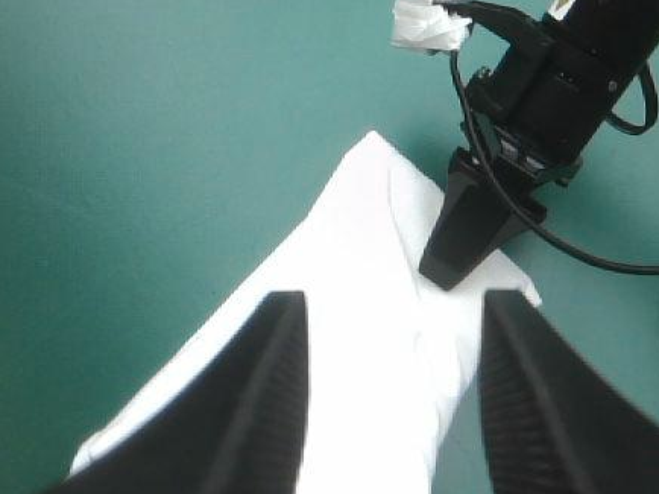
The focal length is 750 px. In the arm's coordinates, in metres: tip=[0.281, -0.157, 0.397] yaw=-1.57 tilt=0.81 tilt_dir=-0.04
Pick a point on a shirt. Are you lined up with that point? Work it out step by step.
Shirt: pixel (325, 321)
Going straight down, the gripper lands at: (384, 458)
Gap right in the picture ≈ -0.032 m
Gap up in the picture ≈ 0.074 m
Picture right, in the arm's axes = (cos(yaw), sin(yaw)) = (cos(-1.57), sin(-1.57)) = (0.001, -1.000)
Picture up, in the arm's axes = (-sin(yaw), cos(yaw)) = (1.000, 0.001)
Move = gap right × picture right + gap up × picture up = -0.032 × (0.001, -1.000) + 0.074 × (1.000, 0.001) = (0.074, 0.032) m
Goal = tip + move = (0.281, -0.157) + (0.074, 0.032) = (0.355, -0.125) m
Distance to move = √(0.074² + 0.032²) = 0.081 m
Lined up (within 0.02 m)? 0.081 ≥ 0.02, so no
